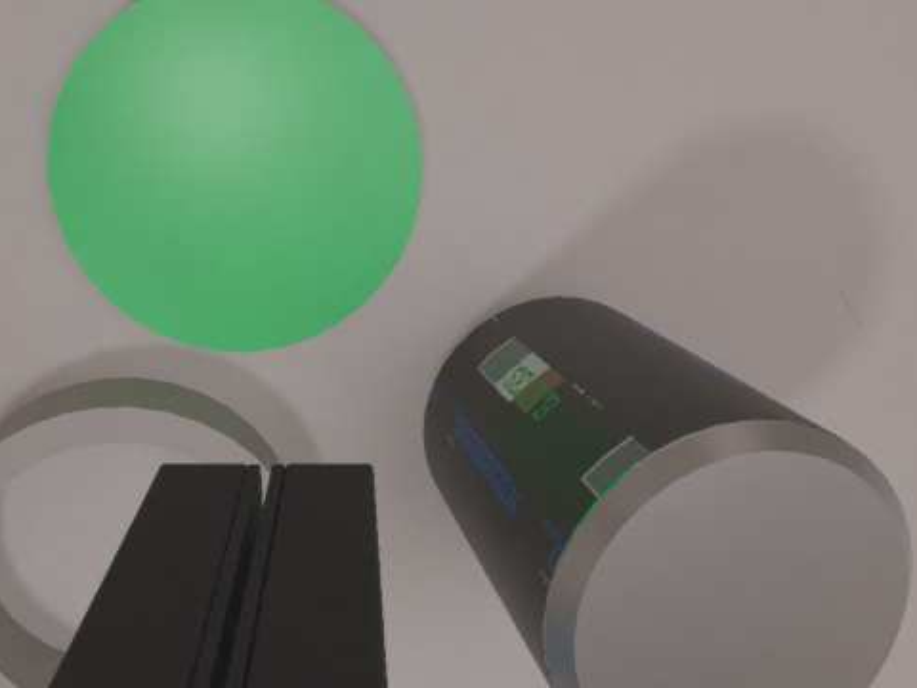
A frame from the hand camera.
The axial distance from the jaws to the coaster at (235, 169) is 17.2 centimeters.
With respect to the fingers, the coaster at (235, 169) is located on the left.
The side-to-side move that centers the gripper on the roll of tape at (18, 444) is 7.9 centimeters left.
In the gripper's forward direction, the gap from the tips to the can at (661, 511) measures 7.3 centimeters.
In this image, the can at (661, 511) sits on the gripper's right.
For the spot at pixel (770, 411) versus the spot at pixel (214, 279), the item nearer the tool tip is the spot at pixel (770, 411).
Compared with the jaws, the spot at pixel (747, 404) is off to the right.
